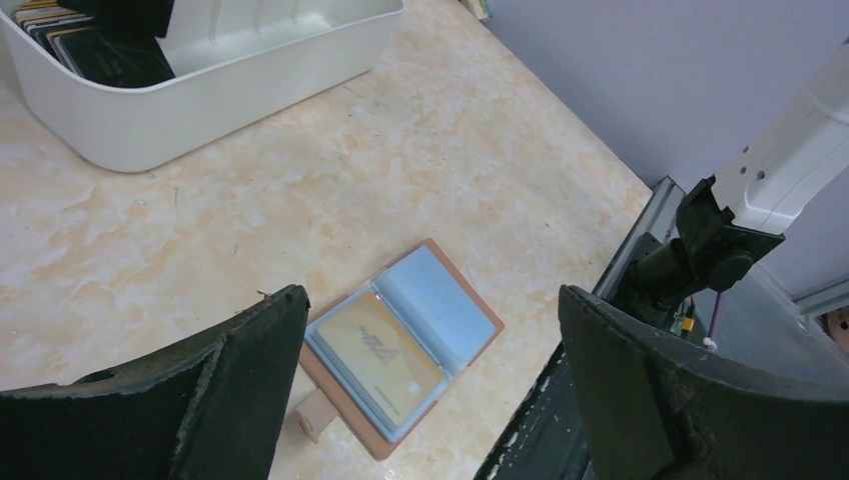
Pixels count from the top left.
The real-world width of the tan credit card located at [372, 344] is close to 51 mm.
